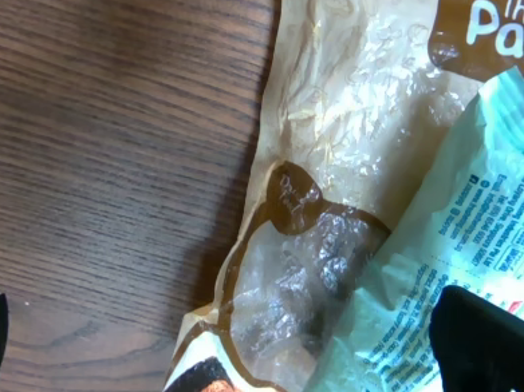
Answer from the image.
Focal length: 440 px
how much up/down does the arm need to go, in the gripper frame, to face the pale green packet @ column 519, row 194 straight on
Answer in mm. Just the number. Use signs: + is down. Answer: -24
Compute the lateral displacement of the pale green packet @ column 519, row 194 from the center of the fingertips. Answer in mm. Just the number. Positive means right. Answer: +67
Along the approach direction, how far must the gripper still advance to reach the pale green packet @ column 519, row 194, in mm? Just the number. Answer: 8
